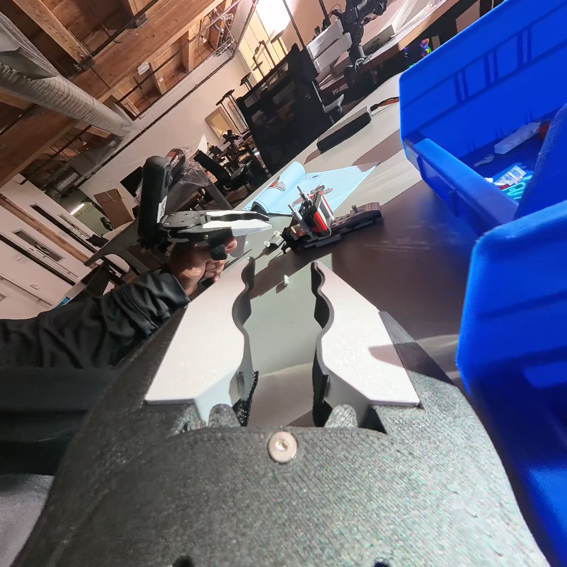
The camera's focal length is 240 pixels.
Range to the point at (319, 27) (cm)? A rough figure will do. approximately 388 centimetres
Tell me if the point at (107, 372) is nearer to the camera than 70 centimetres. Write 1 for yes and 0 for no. 1
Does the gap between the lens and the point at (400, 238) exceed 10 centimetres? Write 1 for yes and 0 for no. 1
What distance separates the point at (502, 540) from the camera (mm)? approximately 42 millimetres
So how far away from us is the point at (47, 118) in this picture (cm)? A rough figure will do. approximately 447 centimetres
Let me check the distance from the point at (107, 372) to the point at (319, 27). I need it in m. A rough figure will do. approximately 5.64 metres
